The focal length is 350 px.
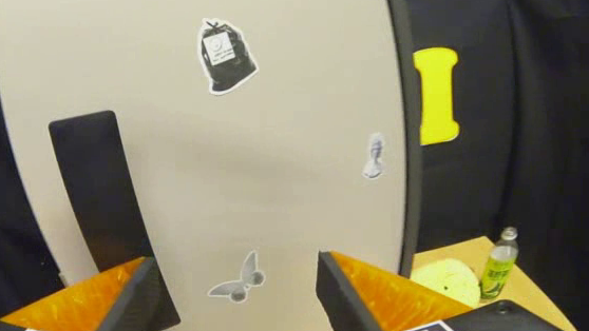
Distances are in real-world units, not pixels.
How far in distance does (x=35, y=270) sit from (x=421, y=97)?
129.1cm

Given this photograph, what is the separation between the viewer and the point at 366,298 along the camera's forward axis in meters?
0.115

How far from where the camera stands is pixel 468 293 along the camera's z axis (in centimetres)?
60.5

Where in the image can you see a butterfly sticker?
(242,285)

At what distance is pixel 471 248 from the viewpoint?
0.829 metres

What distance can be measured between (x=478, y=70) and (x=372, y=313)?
42.04 inches

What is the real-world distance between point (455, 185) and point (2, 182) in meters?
1.351

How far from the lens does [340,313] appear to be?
0.121 meters

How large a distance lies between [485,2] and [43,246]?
62.67 inches

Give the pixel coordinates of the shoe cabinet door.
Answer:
[195,40]

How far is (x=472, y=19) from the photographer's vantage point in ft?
2.897

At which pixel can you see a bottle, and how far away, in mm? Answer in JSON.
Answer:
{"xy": [498, 263], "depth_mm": 611}

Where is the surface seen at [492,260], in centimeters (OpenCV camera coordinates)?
(42.5, 24.4, 62.5)

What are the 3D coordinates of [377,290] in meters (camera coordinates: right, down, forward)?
(0.032, 0.054, 0.120)

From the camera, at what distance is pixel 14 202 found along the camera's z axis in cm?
72.5

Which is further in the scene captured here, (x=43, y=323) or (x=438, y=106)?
(x=438, y=106)

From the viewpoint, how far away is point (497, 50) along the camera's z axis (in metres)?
0.926

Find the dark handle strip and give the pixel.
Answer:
[99,198]

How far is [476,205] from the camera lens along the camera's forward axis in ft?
3.602
